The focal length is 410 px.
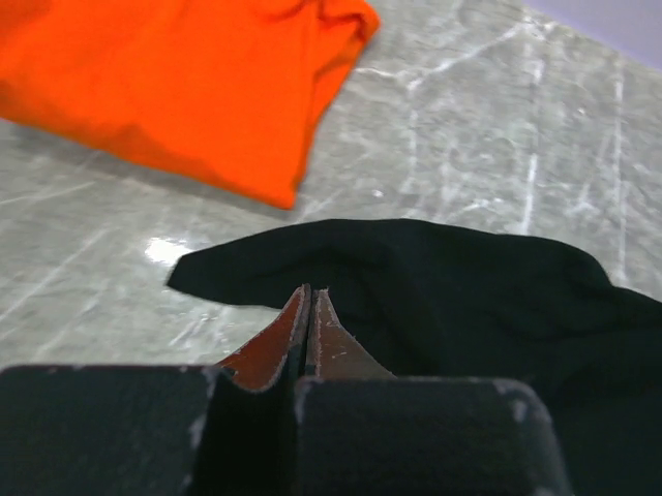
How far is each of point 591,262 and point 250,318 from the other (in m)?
0.310

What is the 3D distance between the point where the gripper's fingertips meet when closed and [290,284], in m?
0.178

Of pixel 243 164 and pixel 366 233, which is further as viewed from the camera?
pixel 366 233

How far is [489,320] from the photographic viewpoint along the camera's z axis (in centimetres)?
34.7

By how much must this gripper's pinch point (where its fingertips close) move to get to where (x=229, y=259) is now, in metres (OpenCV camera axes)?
(-0.072, -0.011, 0.164)

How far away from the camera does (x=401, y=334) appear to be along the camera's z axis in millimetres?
322

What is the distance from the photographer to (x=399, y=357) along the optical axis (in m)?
0.326

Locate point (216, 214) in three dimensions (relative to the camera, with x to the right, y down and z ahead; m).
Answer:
(-0.092, -0.030, 0.330)

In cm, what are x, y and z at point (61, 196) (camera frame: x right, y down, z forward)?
(-20.7, -4.2, 31.0)

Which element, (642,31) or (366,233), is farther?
(642,31)

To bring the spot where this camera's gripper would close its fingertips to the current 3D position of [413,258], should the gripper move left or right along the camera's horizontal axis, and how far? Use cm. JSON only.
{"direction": "right", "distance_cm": 7.5}

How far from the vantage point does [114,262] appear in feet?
1.011

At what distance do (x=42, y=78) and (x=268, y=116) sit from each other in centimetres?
14.4

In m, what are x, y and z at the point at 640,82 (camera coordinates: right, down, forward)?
(0.348, -0.188, 0.447)

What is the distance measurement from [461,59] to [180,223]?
0.317 m

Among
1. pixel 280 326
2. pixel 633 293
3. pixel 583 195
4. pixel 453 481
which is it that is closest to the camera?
pixel 453 481

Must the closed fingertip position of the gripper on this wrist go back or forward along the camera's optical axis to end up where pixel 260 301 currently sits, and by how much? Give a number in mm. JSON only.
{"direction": "forward", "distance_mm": 172}

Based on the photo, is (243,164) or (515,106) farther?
(515,106)

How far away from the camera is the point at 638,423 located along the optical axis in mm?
337

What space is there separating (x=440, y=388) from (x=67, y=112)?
0.302 metres

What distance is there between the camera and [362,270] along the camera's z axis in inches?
13.05

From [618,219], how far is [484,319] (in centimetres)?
19.4

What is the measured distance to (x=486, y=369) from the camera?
0.332 m

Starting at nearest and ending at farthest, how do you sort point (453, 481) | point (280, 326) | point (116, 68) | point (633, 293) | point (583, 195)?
point (453, 481), point (280, 326), point (116, 68), point (633, 293), point (583, 195)

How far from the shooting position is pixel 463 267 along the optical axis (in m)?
0.352

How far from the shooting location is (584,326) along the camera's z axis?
1.174 ft

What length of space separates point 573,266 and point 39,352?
442 mm
